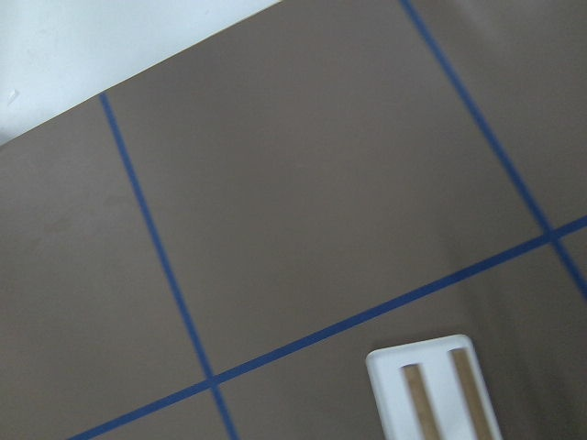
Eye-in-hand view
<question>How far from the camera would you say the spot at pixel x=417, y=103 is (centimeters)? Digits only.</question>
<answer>43.2</answer>
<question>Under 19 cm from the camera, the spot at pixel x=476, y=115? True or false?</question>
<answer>false</answer>
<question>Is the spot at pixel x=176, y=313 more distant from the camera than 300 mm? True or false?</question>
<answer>true</answer>
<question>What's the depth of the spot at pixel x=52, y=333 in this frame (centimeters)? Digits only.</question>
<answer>46.9</answer>
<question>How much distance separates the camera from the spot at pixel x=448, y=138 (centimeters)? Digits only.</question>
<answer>42.7</answer>
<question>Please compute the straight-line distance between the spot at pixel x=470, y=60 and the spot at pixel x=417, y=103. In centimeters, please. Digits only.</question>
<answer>6.7</answer>
